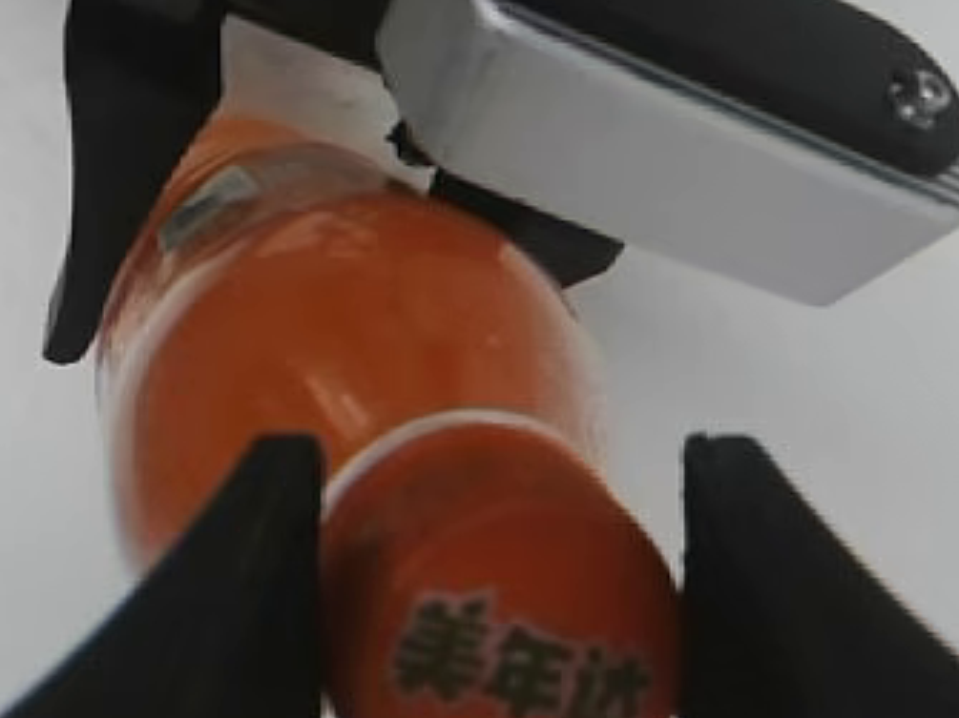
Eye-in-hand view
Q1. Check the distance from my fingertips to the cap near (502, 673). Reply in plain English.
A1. The cap near (502, 673) is located 11 millimetres from the end effector's fingertips.

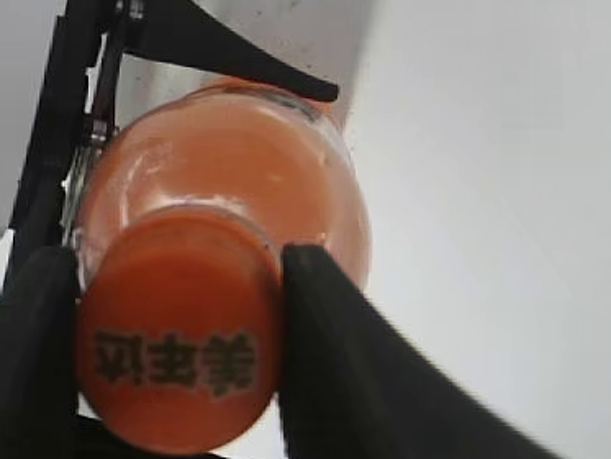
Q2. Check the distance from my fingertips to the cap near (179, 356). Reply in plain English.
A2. The cap near (179, 356) is located 7 millimetres from the end effector's fingertips.

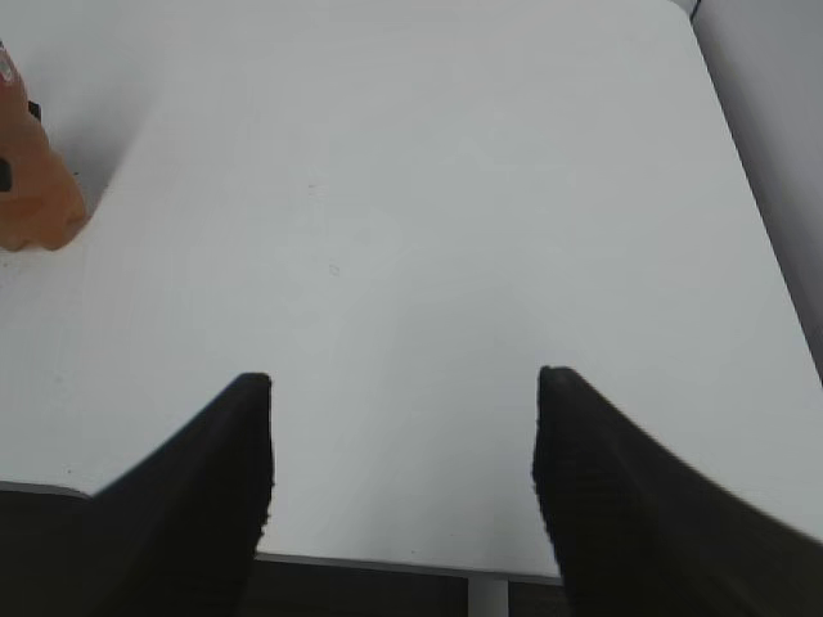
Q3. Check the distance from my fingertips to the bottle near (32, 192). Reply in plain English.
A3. The bottle near (32, 192) is located 360 millimetres from the end effector's fingertips.

